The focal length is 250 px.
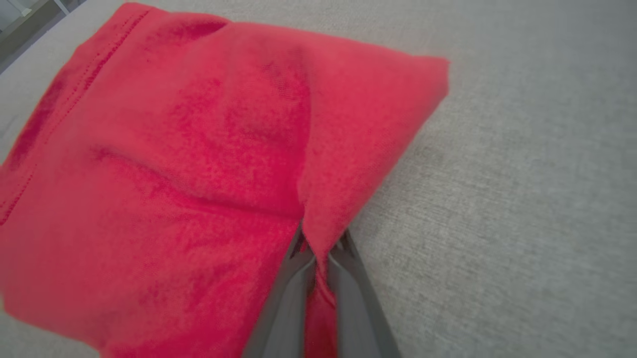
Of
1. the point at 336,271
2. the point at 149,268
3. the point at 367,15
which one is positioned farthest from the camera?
the point at 367,15

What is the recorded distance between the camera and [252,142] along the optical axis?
104mm

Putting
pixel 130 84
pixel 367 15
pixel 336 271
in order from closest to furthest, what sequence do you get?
1. pixel 336 271
2. pixel 130 84
3. pixel 367 15

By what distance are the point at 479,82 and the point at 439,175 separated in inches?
2.09

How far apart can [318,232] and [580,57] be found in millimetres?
145

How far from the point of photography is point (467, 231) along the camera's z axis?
0.286 feet

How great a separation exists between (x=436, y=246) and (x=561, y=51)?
0.115 meters

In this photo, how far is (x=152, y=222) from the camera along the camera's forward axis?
0.102 meters

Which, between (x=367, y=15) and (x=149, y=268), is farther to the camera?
(x=367, y=15)

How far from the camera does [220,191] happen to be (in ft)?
0.332

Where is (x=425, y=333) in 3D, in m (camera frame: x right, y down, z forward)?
(0.035, 0.044, 0.079)

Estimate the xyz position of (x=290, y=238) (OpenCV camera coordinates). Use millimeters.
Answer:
(-11, 16, 96)

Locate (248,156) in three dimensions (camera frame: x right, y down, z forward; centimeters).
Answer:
(-2.9, -1.8, 10.3)

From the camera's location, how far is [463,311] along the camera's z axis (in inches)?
3.09

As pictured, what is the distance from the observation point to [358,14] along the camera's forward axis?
160 mm

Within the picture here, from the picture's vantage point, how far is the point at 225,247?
0.096m

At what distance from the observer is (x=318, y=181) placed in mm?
85

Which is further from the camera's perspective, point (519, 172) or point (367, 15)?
point (367, 15)

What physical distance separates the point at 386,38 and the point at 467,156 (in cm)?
9.0

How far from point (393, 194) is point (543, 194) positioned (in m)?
0.052

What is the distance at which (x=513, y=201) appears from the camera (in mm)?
87

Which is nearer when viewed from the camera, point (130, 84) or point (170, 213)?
point (170, 213)

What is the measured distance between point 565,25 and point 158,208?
0.216 m
